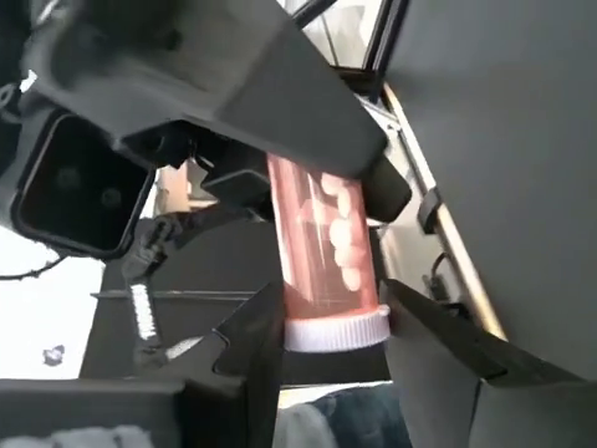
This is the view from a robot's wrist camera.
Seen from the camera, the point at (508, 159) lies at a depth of 36.9cm.
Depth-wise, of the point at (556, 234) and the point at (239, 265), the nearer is the point at (556, 234).
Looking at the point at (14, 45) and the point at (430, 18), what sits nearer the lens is the point at (14, 45).
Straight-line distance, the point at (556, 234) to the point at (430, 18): 33.5cm.
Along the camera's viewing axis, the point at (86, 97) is 10.2cm out.
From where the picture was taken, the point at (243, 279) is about 225.7cm away.
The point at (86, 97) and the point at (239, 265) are 222.9cm apart.
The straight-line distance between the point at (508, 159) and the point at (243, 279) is 198.9cm.
